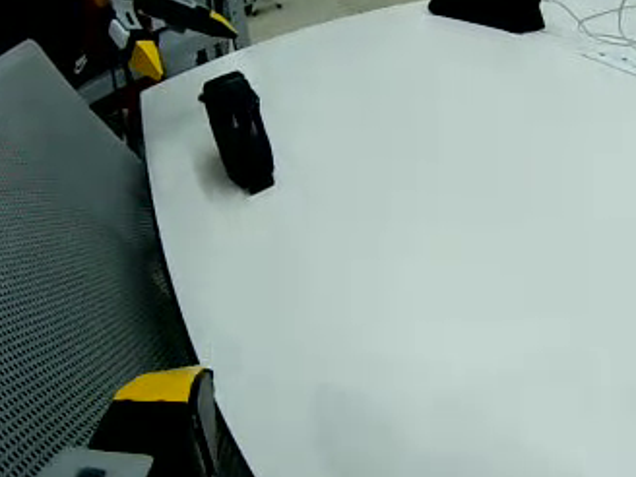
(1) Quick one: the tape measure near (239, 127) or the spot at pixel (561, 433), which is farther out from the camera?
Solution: tape measure near (239, 127)
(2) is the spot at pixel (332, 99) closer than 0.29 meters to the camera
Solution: No
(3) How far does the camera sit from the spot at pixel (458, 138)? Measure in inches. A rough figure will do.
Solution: 14
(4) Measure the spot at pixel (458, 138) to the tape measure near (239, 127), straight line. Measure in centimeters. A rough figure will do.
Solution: 20
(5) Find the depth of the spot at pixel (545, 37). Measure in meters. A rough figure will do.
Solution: 0.53
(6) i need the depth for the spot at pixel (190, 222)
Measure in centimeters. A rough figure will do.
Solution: 35
